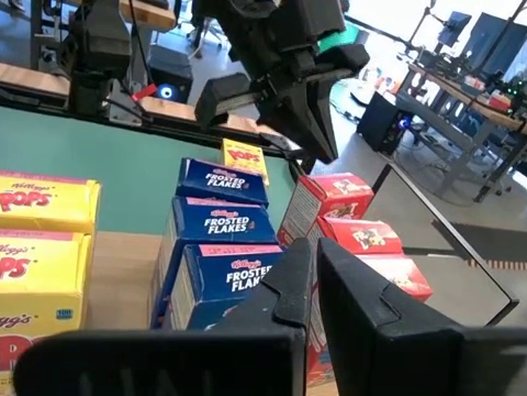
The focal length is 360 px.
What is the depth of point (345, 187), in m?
0.350
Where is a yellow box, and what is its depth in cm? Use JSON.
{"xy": [11, 271], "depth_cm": 15.8}
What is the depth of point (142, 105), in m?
0.651
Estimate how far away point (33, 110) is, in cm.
51.9
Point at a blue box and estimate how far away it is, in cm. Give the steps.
Pixel: (209, 180)
Endpoints: (179, 176), (264, 186)
Apparent span = √((264 − 179)² + (186 − 176)²) = 86 px
Real span ≈ 6.8 cm
Distance = focal length × real span ÷ apparent span = 360 × 6.8 ÷ 86 = 28.5 cm
